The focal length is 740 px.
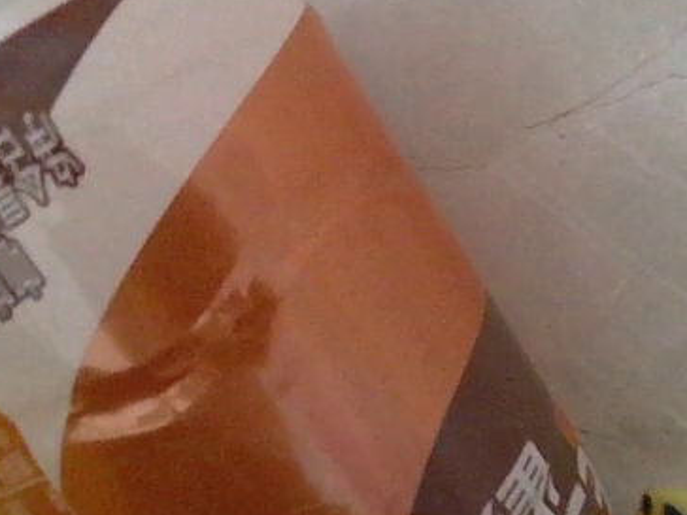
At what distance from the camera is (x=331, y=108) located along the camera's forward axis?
68mm

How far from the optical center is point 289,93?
0.213ft

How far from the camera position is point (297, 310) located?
0.06m

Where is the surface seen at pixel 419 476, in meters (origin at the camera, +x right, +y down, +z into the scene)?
(0.006, 0.019, 0.063)

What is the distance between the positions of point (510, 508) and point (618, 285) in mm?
40

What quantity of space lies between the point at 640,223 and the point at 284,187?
0.170 ft

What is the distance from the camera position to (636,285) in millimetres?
95

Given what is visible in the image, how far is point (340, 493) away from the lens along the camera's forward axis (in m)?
0.06

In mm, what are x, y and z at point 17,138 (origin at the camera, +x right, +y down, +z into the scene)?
(-25, -9, 57)

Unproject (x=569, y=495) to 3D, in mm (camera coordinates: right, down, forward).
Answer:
(22, 23, 73)

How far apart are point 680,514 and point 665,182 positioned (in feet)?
0.12

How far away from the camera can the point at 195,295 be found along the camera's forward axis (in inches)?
2.30

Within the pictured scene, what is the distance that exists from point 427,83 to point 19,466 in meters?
0.07

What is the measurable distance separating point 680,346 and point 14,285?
78 millimetres

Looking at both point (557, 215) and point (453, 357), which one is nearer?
point (453, 357)

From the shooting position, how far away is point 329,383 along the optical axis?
0.200 ft

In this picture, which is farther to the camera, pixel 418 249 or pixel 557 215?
pixel 557 215

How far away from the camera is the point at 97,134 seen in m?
0.06

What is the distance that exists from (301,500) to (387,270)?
2.1cm

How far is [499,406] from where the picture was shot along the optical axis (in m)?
0.07

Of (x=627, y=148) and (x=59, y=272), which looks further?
(x=627, y=148)
